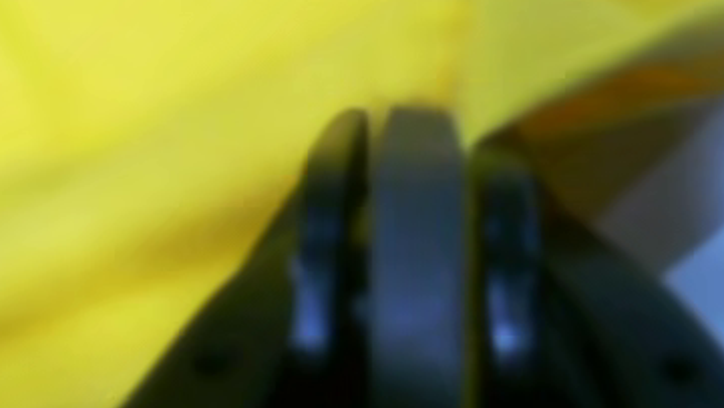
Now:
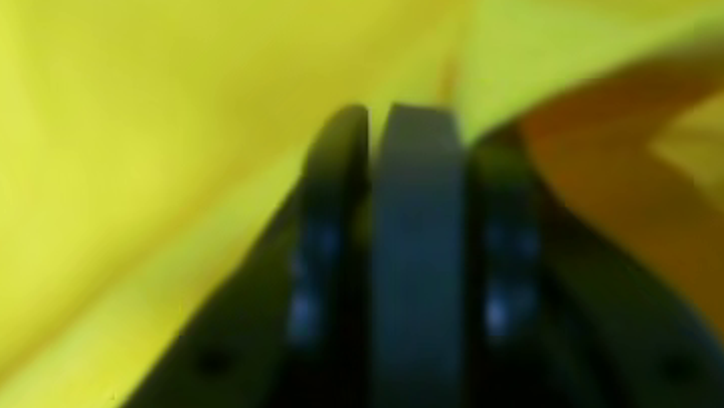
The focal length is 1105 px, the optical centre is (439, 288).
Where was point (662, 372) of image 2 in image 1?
on the gripper
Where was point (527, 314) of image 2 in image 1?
on the gripper
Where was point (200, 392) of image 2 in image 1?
on the gripper
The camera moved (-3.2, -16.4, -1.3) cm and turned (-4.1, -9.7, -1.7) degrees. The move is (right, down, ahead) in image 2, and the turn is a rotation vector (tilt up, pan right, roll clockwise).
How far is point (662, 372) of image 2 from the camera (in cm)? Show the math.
Match in image 1: it moves with the camera, so can't triangulate
Estimated depth: about 8.1 cm
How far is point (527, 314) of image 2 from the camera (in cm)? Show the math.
Match in image 1: it moves with the camera, so can't triangulate
Estimated depth: about 9.0 cm
